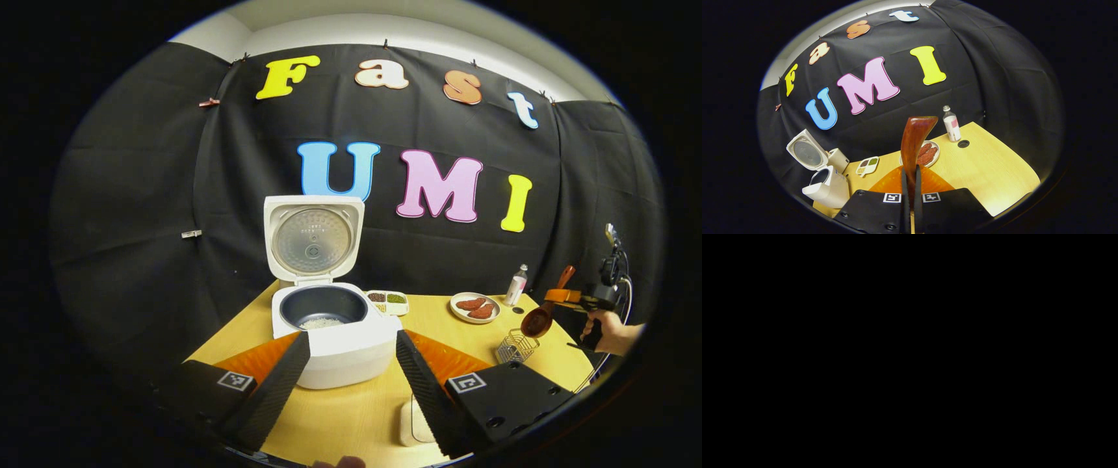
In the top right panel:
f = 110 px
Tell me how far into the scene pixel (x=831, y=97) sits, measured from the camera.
564 mm.
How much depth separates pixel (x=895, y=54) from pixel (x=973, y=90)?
93 mm.
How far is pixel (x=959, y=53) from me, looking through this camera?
530 mm.
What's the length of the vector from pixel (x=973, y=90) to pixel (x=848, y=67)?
874 mm.
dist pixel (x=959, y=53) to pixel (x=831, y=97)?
969 mm.
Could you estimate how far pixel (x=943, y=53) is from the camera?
531 mm.
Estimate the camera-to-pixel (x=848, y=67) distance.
514 mm.
